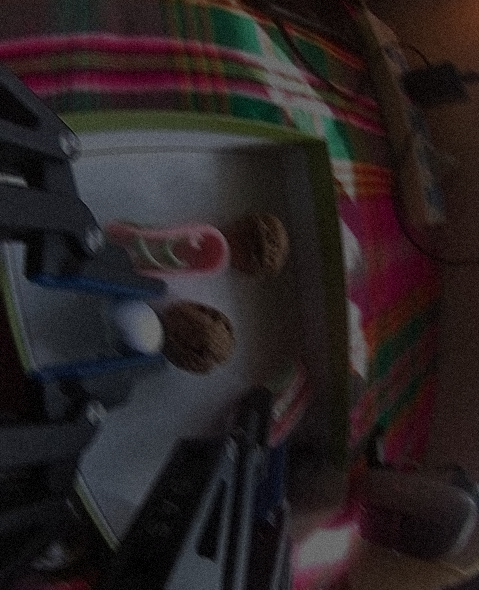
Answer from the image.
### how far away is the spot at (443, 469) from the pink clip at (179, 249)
351 mm

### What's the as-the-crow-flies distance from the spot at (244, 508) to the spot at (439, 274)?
402 mm

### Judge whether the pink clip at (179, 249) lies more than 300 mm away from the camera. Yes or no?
No

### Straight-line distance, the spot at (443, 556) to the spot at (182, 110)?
417 mm

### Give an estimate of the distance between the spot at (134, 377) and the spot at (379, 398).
260 mm

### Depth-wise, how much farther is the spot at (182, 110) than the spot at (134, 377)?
42 mm

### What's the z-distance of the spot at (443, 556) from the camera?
181 mm

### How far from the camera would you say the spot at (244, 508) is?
86 mm

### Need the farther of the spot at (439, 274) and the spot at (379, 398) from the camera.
The spot at (439, 274)

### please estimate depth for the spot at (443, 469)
257 mm

